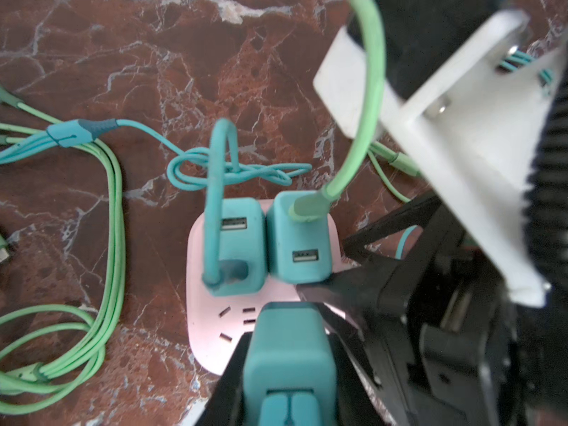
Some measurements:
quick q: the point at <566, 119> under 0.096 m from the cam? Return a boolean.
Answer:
True
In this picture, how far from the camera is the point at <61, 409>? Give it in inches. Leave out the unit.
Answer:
6.2
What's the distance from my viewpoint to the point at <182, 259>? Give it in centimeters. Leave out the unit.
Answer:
17.7
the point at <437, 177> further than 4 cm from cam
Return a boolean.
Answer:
True
